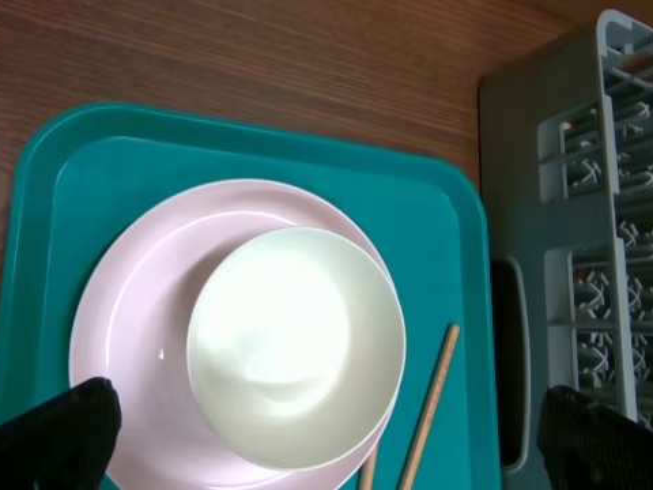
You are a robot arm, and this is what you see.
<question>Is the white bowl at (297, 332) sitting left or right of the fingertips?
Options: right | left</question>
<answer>left</answer>
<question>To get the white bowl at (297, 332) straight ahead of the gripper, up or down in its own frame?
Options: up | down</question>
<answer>down</answer>
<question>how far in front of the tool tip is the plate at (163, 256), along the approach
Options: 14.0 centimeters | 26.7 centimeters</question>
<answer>14.0 centimeters</answer>
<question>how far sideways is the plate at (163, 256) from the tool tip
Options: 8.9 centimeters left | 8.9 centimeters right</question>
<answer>8.9 centimeters left</answer>
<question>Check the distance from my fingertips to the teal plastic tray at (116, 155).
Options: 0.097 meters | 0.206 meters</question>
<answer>0.206 meters</answer>
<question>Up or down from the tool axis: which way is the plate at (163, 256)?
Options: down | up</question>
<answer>down</answer>
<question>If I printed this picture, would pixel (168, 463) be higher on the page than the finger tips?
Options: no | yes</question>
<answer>no</answer>
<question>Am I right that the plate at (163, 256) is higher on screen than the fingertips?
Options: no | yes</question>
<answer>yes</answer>
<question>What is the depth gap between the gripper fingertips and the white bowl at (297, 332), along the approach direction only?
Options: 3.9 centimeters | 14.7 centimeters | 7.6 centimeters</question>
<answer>14.7 centimeters</answer>
